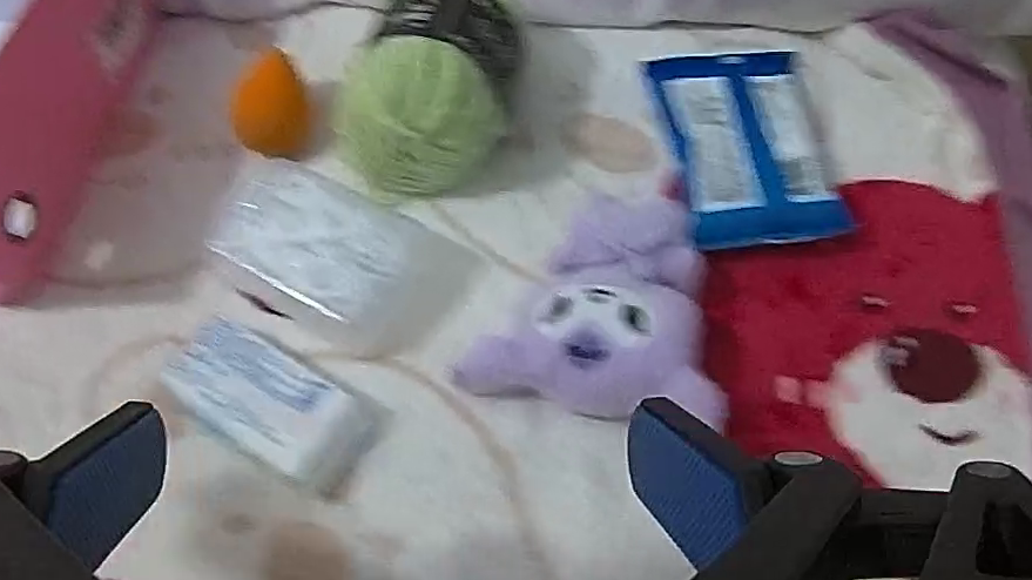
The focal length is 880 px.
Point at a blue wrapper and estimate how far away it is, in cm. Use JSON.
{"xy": [750, 145], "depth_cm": 35.9}
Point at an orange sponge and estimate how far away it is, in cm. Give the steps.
Location: (269, 100)
Endpoints: (272, 47), (272, 157)
Span in pixels = 157 - 47 = 110 px
True span ~ 5.1 cm
Depth = focal length * true span / span in pixels = 880 * 5.1 / 110 = 40.8 cm
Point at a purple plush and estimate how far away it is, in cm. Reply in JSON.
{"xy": [592, 326], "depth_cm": 30.6}
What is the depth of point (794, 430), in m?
0.302
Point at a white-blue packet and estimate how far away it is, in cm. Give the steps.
Location: (269, 403)
Endpoints: (239, 448), (296, 357)
Span in pixels = sqrt((296 - 239)**2 + (448 - 357)**2) = 107 px
True span ~ 4.2 cm
Depth = focal length * true span / span in pixels = 880 * 4.2 / 107 = 34.5 cm
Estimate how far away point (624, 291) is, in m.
0.315
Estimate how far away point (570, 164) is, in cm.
38.6
